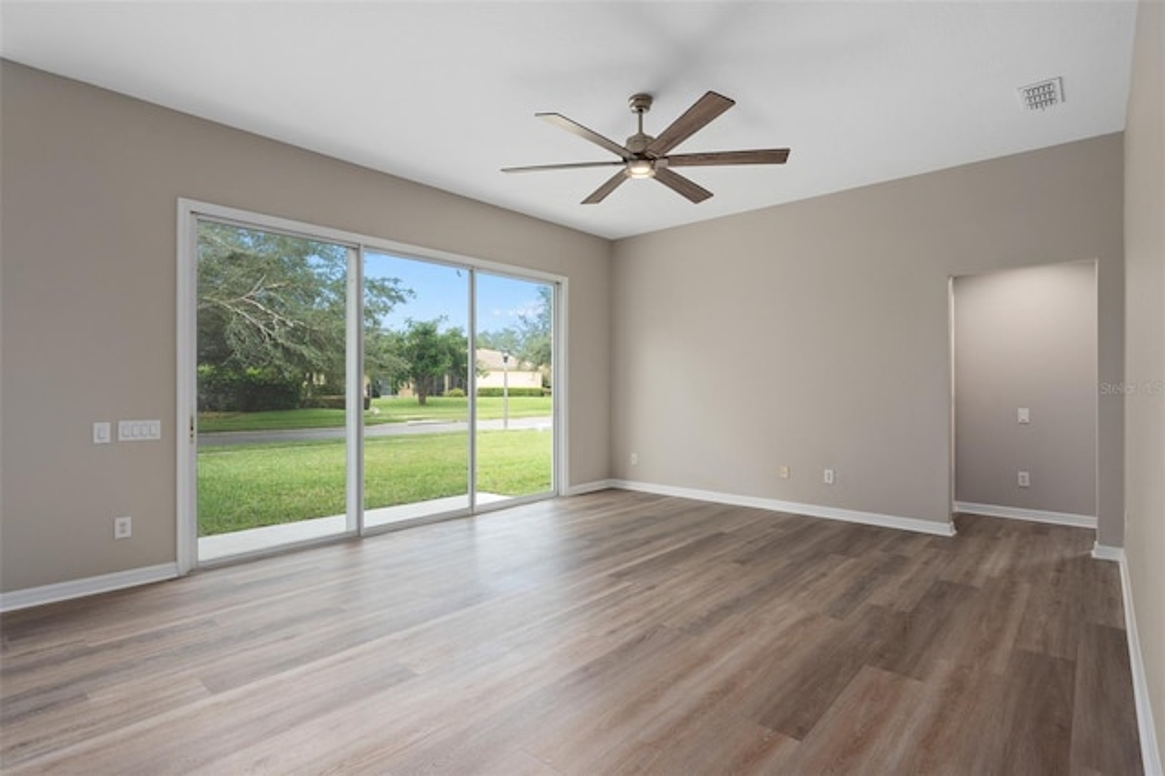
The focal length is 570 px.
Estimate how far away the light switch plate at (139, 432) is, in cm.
354.5
